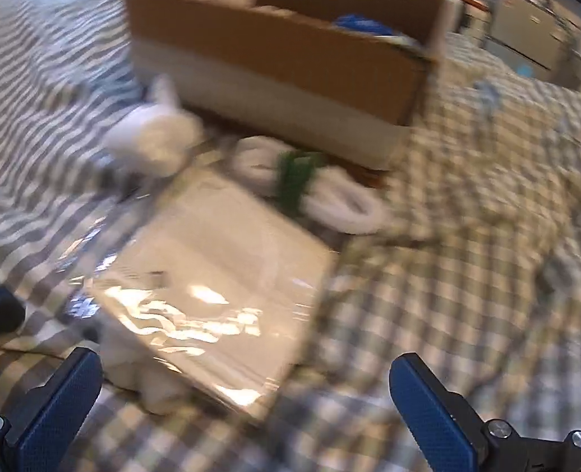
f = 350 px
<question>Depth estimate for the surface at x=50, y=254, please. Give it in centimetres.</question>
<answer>Close to 15.9 cm.</answer>
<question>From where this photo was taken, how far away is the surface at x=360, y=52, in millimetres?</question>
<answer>Approximately 165 mm.</answer>
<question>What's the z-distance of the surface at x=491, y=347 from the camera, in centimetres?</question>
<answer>Estimated at 16.7 cm.</answer>
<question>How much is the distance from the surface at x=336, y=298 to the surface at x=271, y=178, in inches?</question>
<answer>Around 3.0 in, point to point.</answer>
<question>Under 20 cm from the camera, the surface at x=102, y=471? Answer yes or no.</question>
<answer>Yes.</answer>
